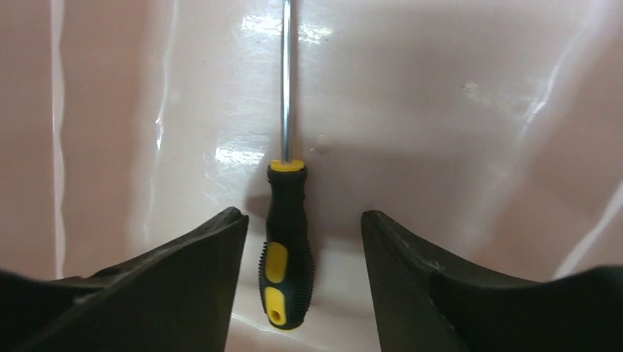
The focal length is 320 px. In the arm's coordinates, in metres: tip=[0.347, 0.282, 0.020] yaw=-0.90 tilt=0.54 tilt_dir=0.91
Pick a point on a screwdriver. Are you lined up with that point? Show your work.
Screwdriver: pixel (287, 243)
Going straight down, the gripper lands at: (302, 214)
Gap right in the picture: about -0.004 m
Gap up in the picture: about -0.006 m
Picture right, in the arm's axes = (cos(yaw), sin(yaw)) = (cos(-0.90), sin(-0.90)) = (0.622, -0.783)
Picture up, in the arm's axes = (-sin(yaw), cos(yaw)) = (0.783, 0.622)
Move = gap right * picture right + gap up * picture up = -0.004 * (0.622, -0.783) + (-0.006) * (0.783, 0.622) = (-0.007, -0.001) m
New position = tip + move = (0.347, 0.282) + (-0.007, -0.001) = (0.340, 0.281) m
Length of the move = sqrt((-0.007)^2 + (-0.001)^2) = 0.007 m
Lined up (within 0.02 m)? 0.007 < 0.02, so yes
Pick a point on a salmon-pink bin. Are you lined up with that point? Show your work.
Salmon-pink bin: pixel (455, 110)
Going straight down, the gripper lands at: (302, 214)
Gap right in the picture: about 0.061 m
Gap up in the picture: about 0.050 m
Picture right, in the arm's axes = (cos(yaw), sin(yaw)) = (cos(-0.90), sin(-0.90)) = (0.622, -0.783)
Picture up, in the arm's axes = (-sin(yaw), cos(yaw)) = (0.783, 0.622)
Move = gap right * picture right + gap up * picture up = 0.061 * (0.622, -0.783) + 0.050 * (0.783, 0.622) = (0.077, -0.017) m
New position = tip + move = (0.347, 0.282) + (0.077, -0.017) = (0.424, 0.265) m
Length of the move = sqrt(0.077^2 + (-0.017)^2) = 0.079 m
Lined up (within 0.02 m)? 0.079 >= 0.02, so no
